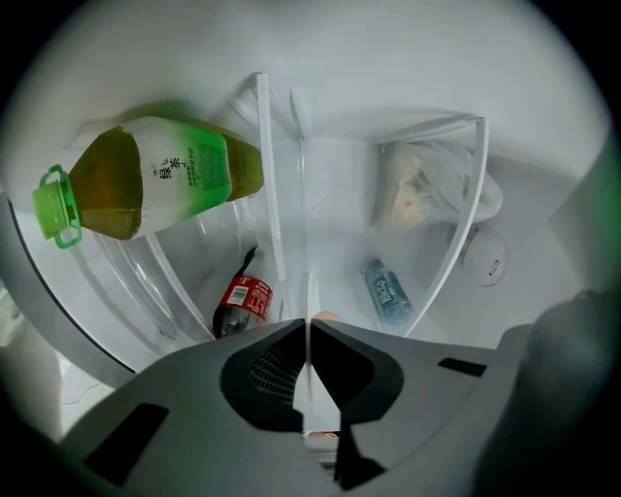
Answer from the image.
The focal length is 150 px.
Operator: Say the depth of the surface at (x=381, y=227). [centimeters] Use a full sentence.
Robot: The surface at (x=381, y=227) has a depth from the camera of 36.3 cm.
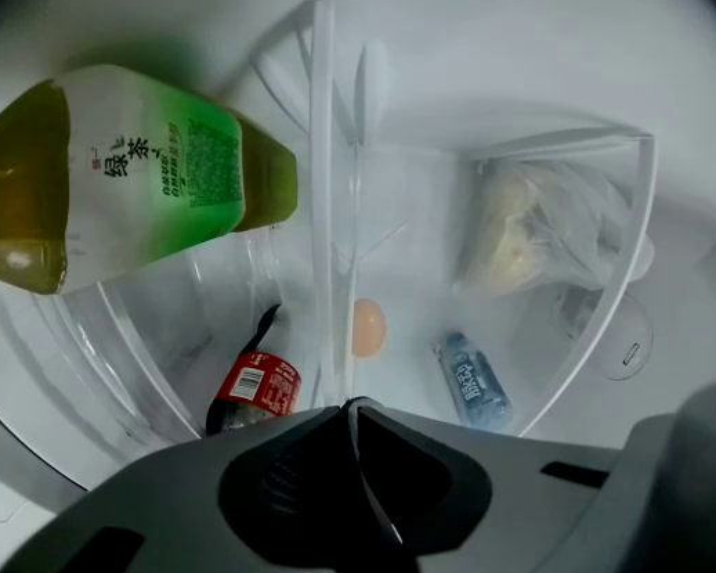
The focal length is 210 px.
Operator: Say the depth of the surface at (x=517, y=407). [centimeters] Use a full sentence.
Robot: The surface at (x=517, y=407) has a depth from the camera of 29.6 cm.
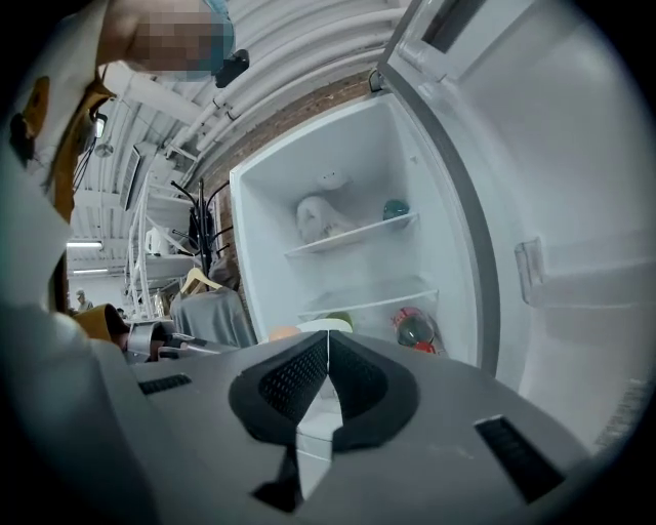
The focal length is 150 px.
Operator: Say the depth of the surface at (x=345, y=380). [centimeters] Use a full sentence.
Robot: The surface at (x=345, y=380) has a depth from the camera of 8.6 cm.
